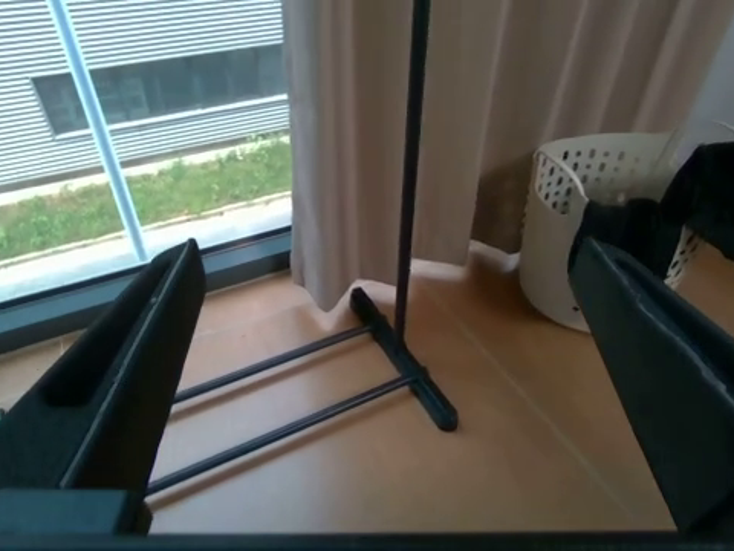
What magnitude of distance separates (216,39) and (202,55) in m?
0.045

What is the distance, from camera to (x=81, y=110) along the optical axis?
3.226 ft

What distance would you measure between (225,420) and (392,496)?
1.018 ft

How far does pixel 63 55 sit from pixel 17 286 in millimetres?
514

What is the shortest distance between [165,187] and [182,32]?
34.7 cm

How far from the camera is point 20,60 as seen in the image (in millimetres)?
891

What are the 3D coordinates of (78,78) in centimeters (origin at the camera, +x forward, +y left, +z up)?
(94.8, 55.9, 38.2)

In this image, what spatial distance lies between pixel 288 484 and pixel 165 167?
0.757 meters

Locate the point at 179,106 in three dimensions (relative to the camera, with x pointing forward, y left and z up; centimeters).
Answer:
(106.4, 40.4, 36.5)

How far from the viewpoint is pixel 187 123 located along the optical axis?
3.583 ft

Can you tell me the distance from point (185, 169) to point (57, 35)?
0.354 meters

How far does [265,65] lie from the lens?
1088 mm

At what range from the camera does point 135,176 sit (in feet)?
3.647

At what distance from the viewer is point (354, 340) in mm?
986

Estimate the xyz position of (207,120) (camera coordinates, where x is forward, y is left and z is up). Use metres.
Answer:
(1.105, 0.357, 0.347)

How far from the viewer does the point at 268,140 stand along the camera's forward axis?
47.02 inches

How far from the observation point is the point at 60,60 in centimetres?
91.7

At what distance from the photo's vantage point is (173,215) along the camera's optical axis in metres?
1.208
